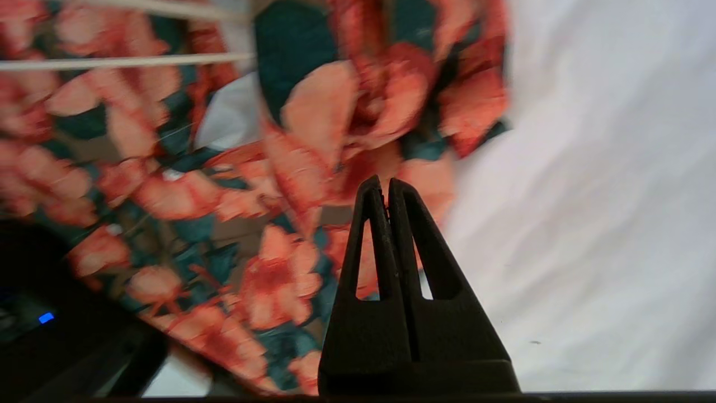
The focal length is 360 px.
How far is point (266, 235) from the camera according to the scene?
0.315 m

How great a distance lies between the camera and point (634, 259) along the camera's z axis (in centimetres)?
25.6

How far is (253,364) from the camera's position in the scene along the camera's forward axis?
372 mm

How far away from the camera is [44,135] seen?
0.298 meters

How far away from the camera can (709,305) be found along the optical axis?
0.254m

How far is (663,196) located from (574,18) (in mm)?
134

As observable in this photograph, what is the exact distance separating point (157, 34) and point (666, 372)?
468 mm

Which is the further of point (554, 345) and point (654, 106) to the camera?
point (554, 345)

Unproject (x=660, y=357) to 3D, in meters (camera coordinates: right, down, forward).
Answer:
(0.237, 0.122, 0.277)

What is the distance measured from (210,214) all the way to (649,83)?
1.109ft

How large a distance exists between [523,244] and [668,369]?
15.5 centimetres

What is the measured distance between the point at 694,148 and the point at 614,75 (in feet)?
0.231

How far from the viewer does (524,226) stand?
10.57 inches

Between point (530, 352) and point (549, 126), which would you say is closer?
point (549, 126)

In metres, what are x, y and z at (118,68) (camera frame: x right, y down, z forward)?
(-0.185, -0.103, 0.271)

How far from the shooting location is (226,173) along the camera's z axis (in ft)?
0.978

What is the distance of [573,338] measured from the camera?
0.290 m

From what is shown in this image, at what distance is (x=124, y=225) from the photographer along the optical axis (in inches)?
13.29

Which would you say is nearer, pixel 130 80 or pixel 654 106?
pixel 654 106

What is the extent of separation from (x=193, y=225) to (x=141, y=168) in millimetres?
64

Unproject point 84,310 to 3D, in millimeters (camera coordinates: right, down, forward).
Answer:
(-259, 102, 332)
